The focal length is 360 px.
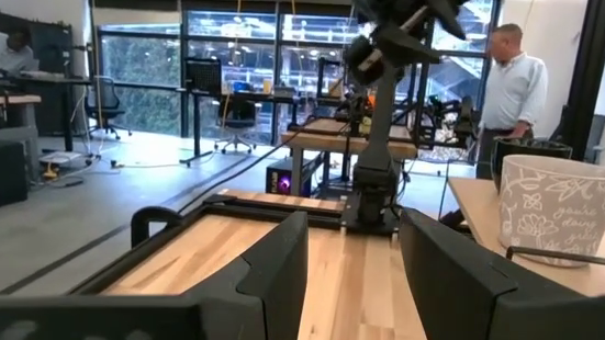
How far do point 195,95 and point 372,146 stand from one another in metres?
4.228

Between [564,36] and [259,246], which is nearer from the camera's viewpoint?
[259,246]

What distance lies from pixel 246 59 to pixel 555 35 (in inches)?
147.46

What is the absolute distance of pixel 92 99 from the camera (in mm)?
4992

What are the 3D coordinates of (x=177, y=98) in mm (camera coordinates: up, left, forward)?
(1033, 1790, 5162)

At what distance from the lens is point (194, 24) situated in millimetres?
4944

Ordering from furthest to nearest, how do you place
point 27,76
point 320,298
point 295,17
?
point 295,17, point 27,76, point 320,298

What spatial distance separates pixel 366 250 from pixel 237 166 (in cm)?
405.5

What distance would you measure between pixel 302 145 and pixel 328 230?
4.735 feet

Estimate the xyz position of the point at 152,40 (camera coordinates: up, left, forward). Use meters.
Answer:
(1.826, 2.106, 5.035)

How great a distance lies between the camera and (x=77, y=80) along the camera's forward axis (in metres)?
3.865

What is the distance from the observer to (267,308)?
0.059m

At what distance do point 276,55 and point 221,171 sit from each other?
1.821 meters

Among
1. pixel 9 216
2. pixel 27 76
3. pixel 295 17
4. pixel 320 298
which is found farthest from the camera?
pixel 295 17

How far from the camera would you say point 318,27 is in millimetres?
4797

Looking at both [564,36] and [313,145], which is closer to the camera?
[313,145]

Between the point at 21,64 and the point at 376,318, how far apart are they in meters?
4.270

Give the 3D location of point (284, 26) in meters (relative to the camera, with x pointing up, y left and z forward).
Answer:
(1.961, 0.238, 4.841)

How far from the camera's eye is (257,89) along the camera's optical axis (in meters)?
4.632

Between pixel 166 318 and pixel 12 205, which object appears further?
pixel 12 205

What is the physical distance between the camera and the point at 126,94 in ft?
17.077

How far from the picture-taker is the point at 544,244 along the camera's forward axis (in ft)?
1.092

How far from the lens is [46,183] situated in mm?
3514
